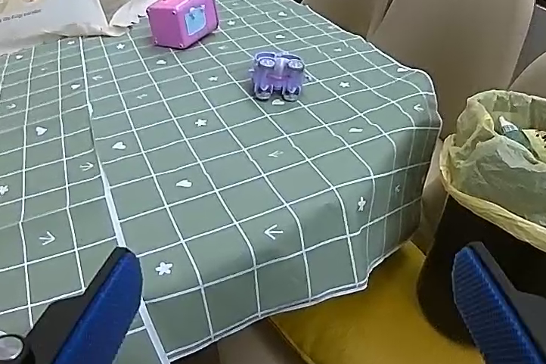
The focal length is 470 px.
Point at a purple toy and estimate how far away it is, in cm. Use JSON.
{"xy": [277, 76], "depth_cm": 56.3}
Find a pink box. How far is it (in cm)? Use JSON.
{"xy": [183, 16], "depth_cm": 66.3}
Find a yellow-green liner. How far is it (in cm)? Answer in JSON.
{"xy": [542, 182], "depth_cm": 35.9}
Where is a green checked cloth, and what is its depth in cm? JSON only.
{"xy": [88, 167], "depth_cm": 45.3}
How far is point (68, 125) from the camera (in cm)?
51.8
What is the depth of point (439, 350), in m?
0.51
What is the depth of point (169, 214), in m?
0.40
